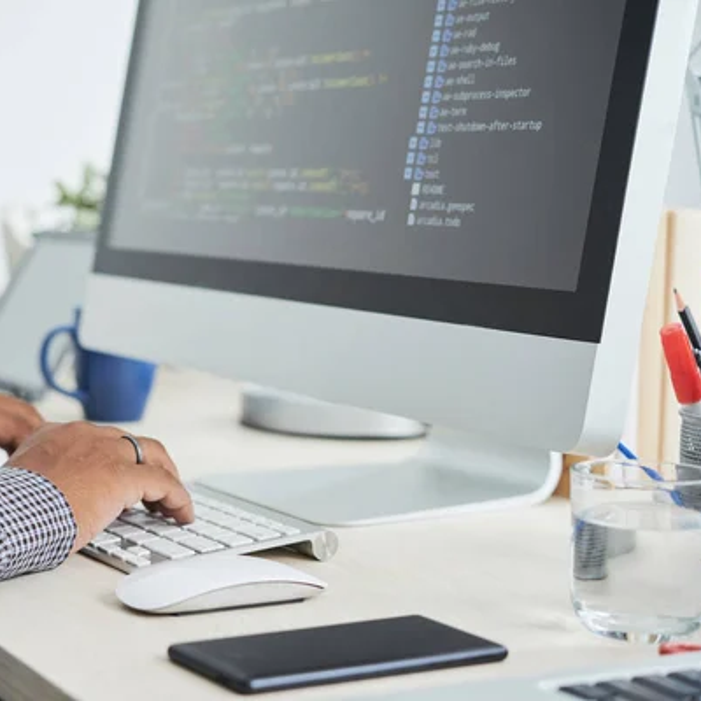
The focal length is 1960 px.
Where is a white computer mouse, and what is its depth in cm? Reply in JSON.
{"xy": [214, 584], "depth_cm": 93.4}
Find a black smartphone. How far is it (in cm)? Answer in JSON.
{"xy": [333, 654], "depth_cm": 86.2}
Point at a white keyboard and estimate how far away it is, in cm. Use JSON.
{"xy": [205, 533], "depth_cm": 105.3}
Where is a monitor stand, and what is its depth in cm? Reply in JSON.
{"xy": [403, 484], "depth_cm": 123.3}
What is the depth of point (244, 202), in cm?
128.7
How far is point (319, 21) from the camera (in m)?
1.24
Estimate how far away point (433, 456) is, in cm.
128.3
